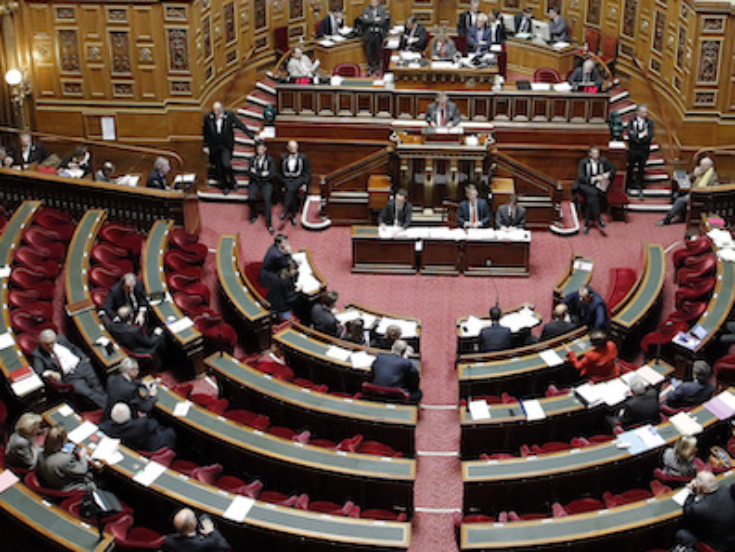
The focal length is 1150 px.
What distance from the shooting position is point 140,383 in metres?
14.7

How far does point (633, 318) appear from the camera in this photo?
16549 millimetres

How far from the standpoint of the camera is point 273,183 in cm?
2165

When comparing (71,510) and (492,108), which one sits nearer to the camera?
(71,510)

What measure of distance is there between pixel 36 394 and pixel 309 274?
17.9 feet

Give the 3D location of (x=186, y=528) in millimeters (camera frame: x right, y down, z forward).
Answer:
(-1747, 2454, 11590)

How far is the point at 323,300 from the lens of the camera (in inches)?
676

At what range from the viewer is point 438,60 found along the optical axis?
78.5 ft

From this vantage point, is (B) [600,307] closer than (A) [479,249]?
Yes

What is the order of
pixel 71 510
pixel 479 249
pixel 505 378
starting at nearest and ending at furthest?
pixel 71 510 → pixel 505 378 → pixel 479 249

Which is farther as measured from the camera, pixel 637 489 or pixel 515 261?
pixel 515 261

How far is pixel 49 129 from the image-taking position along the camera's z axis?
2349cm

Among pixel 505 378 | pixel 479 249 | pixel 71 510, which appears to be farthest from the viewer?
pixel 479 249

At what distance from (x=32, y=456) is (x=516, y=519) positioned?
5300mm

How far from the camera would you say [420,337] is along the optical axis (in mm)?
17071

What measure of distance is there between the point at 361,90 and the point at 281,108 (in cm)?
168

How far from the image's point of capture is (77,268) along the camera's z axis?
56.9ft

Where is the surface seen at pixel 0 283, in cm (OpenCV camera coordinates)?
(-512, 7, 1654)

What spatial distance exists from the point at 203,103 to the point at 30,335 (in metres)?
9.01

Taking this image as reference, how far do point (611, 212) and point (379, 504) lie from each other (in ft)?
33.9

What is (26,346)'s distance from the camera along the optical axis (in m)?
15.4

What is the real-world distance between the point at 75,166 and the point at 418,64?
7.20 meters

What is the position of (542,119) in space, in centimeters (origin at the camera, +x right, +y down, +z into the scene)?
(350, -310, 2239)
